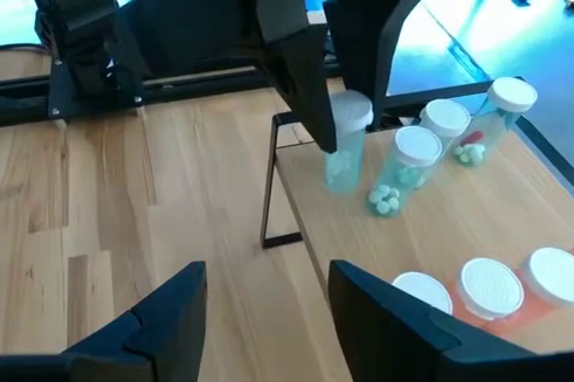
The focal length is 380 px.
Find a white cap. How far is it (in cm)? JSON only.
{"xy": [512, 94], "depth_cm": 24.3}
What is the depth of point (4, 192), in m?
0.44
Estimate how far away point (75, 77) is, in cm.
48.7
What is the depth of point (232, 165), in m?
0.47
